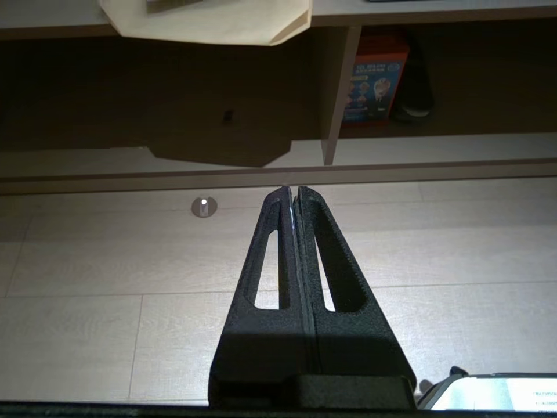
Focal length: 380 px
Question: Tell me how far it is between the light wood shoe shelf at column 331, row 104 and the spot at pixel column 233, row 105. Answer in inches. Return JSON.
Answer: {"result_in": 11.1}

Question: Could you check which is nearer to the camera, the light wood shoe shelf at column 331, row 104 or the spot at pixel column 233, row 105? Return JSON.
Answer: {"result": "light wood shoe shelf at column 331, row 104"}

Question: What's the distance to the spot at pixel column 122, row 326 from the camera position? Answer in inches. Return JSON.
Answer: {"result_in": 28.5}

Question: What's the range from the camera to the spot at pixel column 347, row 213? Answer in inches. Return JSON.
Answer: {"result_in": 33.4}

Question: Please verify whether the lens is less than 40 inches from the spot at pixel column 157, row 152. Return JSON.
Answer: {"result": true}

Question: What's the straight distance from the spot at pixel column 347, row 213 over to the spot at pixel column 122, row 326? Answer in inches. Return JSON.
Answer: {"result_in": 20.6}

